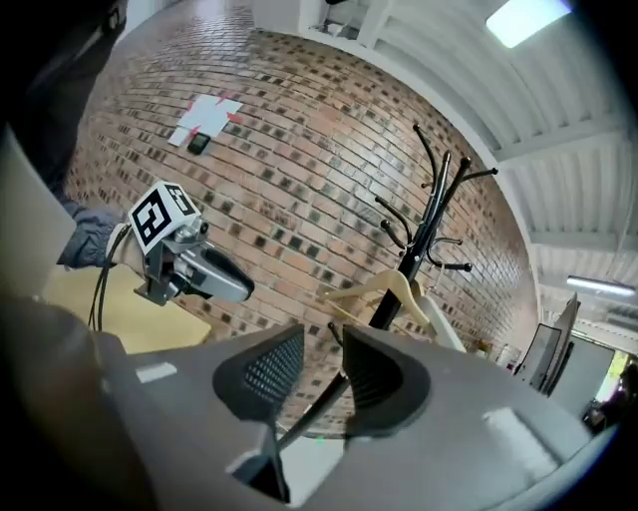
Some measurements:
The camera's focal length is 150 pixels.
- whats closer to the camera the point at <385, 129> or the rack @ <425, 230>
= rack @ <425, 230>
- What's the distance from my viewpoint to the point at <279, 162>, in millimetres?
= 527
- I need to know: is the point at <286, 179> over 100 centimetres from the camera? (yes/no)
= No
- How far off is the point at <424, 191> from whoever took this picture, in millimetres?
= 638
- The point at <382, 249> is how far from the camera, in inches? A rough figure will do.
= 25
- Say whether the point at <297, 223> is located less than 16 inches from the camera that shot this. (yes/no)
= No
